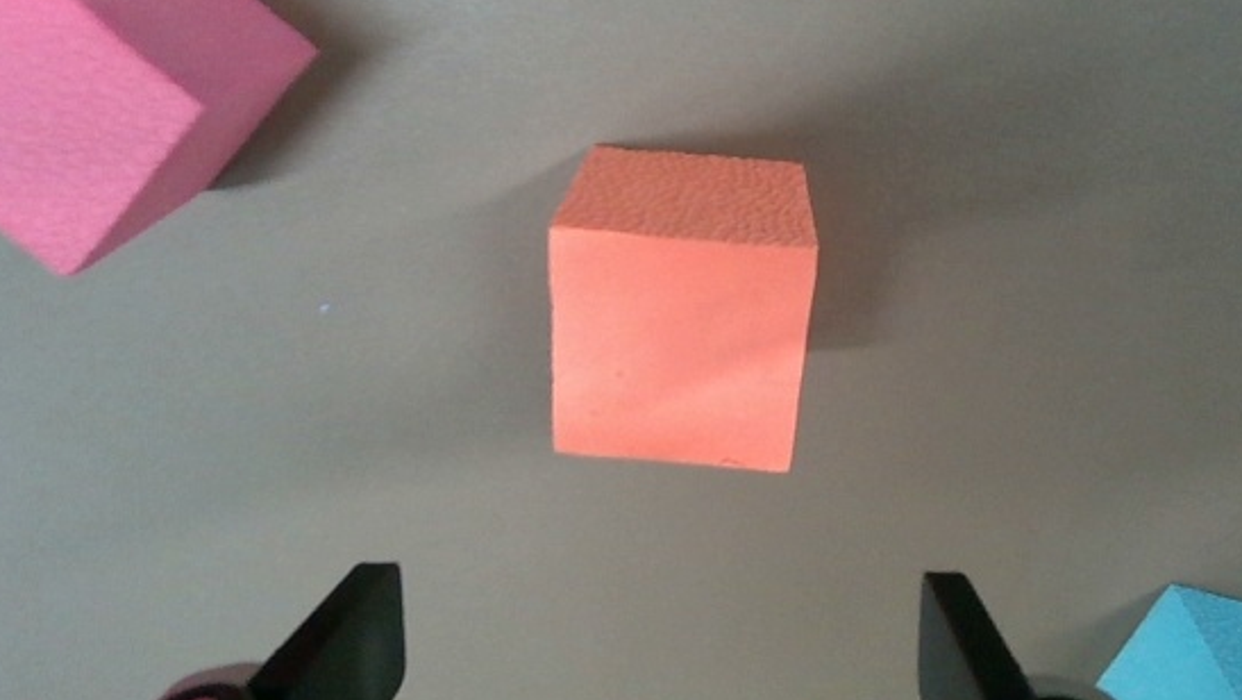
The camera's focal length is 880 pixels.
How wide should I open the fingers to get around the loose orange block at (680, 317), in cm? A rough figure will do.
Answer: 6 centimeters.
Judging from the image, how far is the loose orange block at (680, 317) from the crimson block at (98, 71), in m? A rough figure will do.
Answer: 0.13 meters.
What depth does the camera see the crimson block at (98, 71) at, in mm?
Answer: 183 millimeters.
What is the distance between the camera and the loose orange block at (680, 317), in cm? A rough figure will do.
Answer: 20 centimeters.
